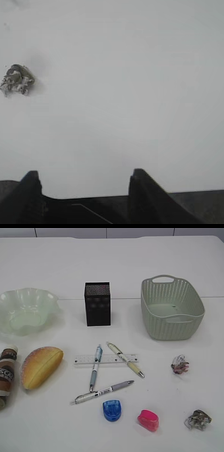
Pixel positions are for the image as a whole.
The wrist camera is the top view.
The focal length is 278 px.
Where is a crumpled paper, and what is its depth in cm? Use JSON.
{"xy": [17, 79], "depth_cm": 31.0}
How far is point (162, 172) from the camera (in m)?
0.295
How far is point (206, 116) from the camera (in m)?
0.297
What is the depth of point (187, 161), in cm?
29.3
